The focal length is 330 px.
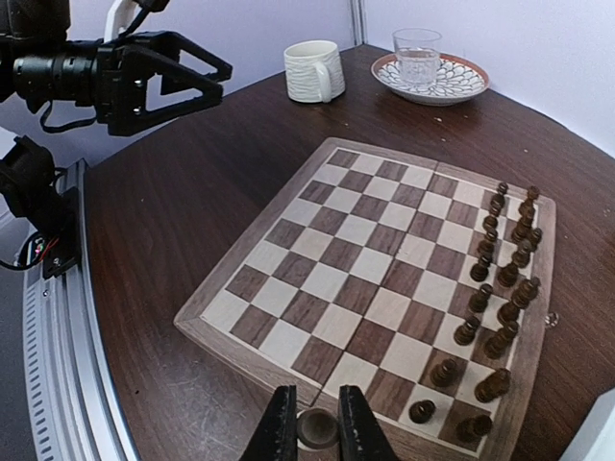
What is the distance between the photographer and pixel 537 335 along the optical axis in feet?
0.668

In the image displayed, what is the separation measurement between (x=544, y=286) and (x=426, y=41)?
15.98 inches

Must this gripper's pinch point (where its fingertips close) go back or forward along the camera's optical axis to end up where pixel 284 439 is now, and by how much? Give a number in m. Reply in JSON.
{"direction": "back", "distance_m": 0.026}

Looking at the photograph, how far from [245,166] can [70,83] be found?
258 millimetres

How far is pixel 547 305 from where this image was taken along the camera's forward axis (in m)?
0.217

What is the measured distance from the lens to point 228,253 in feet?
0.995

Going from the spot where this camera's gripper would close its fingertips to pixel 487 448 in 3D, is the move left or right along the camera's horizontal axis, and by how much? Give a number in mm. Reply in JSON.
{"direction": "right", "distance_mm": 115}

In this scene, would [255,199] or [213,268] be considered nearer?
[213,268]

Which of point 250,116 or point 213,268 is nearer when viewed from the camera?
point 213,268

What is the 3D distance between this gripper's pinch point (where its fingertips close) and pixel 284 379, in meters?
0.137

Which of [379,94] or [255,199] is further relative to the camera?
[379,94]

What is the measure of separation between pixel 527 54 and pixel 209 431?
680 mm

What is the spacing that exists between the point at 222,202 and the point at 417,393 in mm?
303

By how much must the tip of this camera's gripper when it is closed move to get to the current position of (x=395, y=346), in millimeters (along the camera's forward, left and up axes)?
(129, -59, -31)

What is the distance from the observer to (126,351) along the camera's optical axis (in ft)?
0.882

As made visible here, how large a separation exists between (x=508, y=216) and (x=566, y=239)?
8.6 centimetres

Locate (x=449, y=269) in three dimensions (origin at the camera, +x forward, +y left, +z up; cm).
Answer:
(25.7, -11.5, -3.5)

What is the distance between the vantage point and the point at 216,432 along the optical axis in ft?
0.705

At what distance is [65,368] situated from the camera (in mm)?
256

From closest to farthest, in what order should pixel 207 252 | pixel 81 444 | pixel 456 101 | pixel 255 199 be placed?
pixel 81 444 < pixel 207 252 < pixel 255 199 < pixel 456 101

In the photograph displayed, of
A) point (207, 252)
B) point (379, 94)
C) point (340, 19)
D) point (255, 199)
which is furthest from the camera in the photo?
point (340, 19)

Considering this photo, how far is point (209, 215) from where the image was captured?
0.377 metres

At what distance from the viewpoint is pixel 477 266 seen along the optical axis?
244 mm

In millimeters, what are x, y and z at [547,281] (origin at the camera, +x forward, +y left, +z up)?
(231, -205, -47)

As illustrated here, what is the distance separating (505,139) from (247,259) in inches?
15.28

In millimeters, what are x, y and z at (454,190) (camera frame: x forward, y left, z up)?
(314, -146, 39)

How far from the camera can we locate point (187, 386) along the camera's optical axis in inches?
9.56
